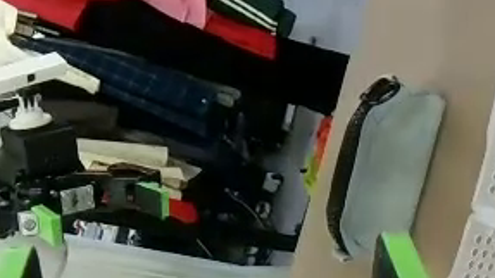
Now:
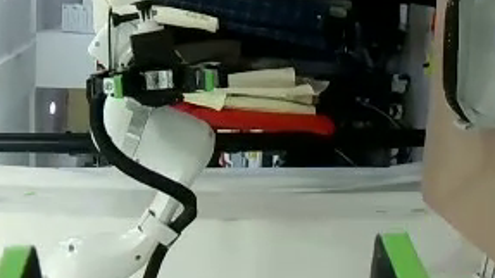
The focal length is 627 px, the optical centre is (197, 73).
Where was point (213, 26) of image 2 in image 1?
[92, 87]
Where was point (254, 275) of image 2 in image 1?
out of view
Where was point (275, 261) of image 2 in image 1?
out of view
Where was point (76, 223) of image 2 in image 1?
out of view
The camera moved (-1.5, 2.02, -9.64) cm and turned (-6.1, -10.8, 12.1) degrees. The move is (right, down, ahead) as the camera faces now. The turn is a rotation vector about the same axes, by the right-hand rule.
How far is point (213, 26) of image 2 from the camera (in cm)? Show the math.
Match in image 1: (92, 87)
Lens distortion: small
Without the rotation = (92, 87) rotated by (6.1, 10.8, -12.1) degrees = (208, 30)
Parallax in x = 208 − 213 = -5 px, too small to triangulate
Depth ≈ 186.2 cm
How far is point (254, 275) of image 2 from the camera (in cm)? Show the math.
Match in image 1: out of view, so can't triangulate
Depth ≈ 193.6 cm
